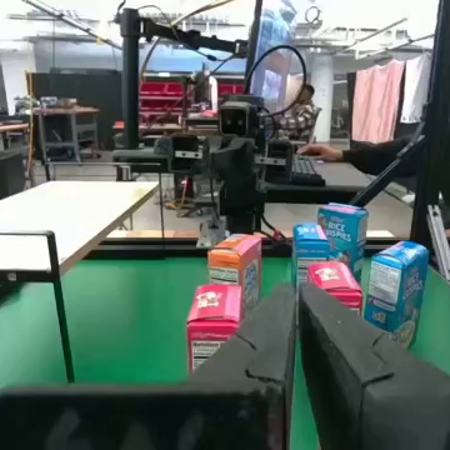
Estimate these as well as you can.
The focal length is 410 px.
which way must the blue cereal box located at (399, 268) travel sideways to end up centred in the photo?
left
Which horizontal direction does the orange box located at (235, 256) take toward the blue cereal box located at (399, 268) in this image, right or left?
right
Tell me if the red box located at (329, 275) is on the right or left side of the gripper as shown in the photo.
right
